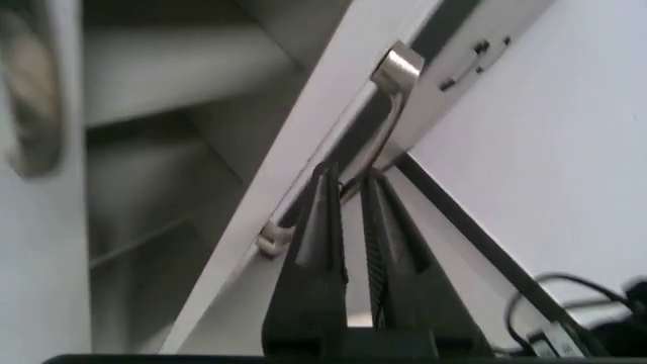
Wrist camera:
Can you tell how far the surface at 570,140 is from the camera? about 35.5 inches
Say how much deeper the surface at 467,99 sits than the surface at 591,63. about 7.5 inches
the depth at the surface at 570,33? about 32.0 inches
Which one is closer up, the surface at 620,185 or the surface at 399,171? the surface at 620,185
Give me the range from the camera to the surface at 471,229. about 45.8 inches
